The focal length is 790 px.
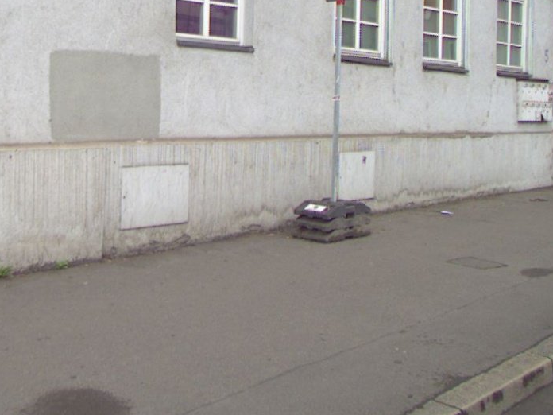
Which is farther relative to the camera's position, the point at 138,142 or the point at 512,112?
the point at 512,112

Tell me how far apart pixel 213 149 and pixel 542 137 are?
7436 millimetres

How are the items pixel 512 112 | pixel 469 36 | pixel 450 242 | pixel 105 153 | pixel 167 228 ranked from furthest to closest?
pixel 512 112 > pixel 469 36 > pixel 450 242 > pixel 167 228 > pixel 105 153

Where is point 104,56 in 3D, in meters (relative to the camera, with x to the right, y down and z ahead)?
(-1.43, -1.21, 6.45)

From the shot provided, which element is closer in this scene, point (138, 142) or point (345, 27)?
point (138, 142)

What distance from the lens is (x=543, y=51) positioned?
1331 centimetres

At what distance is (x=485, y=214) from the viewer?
10119 mm

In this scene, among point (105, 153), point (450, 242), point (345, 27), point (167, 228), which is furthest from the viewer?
point (345, 27)

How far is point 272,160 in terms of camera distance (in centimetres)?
820

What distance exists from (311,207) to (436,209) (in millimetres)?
2757

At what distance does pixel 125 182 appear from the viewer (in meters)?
6.66

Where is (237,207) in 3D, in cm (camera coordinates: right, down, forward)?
(-39, 0, 782)

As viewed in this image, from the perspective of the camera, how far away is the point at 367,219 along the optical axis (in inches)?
330

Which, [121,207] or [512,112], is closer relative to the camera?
[121,207]

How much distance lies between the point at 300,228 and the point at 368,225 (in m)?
1.00

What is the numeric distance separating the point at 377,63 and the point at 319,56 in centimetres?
116

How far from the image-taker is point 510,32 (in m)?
12.6

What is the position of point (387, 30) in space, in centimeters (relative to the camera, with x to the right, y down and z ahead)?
(134, -211, 1003)

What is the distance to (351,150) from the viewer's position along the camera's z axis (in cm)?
923

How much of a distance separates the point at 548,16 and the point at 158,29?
333 inches

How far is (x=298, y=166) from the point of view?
28.0 feet

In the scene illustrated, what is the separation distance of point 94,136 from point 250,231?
2.13 metres

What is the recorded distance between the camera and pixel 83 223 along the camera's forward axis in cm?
628
